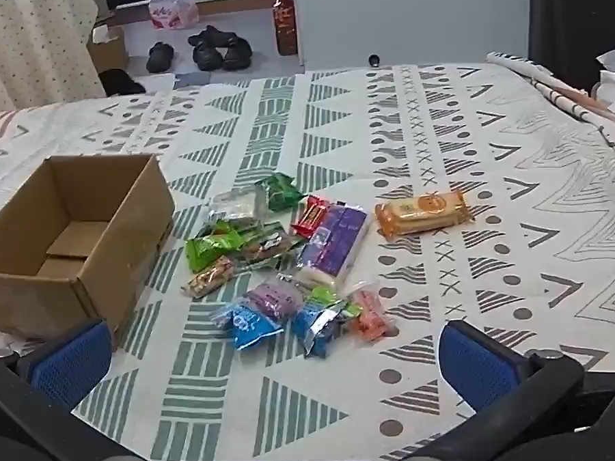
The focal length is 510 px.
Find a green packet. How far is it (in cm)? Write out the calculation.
Location: (204, 250)
Edge pixels: (187, 260), (237, 231)
Apparent span = √((237 - 187)² + (260 - 231)²) = 58 px
Physical span ≈ 5.9 cm
Depth = focal length × physical span / apparent span = 510 × 5.9 / 58 = 51.9 cm
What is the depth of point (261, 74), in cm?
204.6
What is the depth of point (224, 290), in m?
0.481
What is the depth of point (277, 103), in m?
0.805
